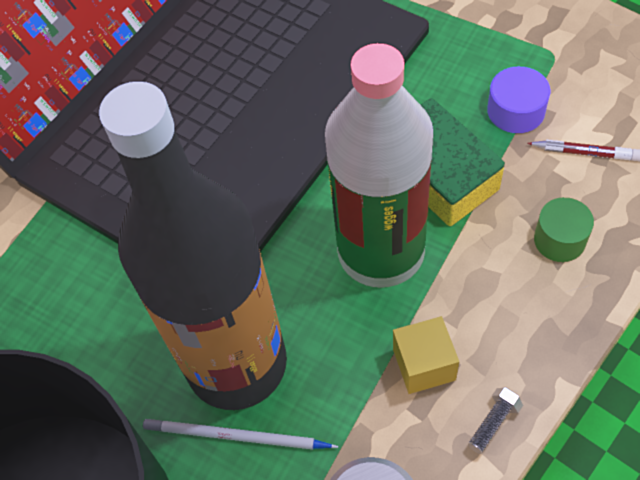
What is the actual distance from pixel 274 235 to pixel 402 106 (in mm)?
213

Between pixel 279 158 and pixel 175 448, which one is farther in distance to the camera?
pixel 279 158

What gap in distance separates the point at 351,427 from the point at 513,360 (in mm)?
128

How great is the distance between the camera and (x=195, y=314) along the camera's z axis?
494mm

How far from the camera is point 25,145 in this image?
0.740 metres

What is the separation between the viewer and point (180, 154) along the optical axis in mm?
420

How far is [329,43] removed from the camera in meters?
0.785

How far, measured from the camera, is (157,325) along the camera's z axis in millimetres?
534

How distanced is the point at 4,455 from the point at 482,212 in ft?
1.317

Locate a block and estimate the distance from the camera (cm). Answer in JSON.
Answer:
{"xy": [425, 354], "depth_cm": 60.8}

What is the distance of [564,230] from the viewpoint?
2.154 feet

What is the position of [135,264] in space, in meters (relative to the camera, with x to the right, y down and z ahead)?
(-0.099, 0.013, 0.472)

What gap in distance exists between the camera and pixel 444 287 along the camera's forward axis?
674 mm

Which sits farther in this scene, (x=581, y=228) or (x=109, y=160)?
(x=109, y=160)

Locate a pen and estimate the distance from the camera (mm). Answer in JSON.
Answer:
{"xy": [588, 149], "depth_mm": 716}

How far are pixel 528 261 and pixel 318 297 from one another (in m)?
0.164

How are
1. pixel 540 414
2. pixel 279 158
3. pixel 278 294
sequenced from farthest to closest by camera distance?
pixel 279 158 > pixel 278 294 > pixel 540 414

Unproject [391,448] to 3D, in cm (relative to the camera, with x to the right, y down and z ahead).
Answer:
(5.0, 14.5, 61.5)

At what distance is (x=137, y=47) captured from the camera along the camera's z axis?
2.619 feet
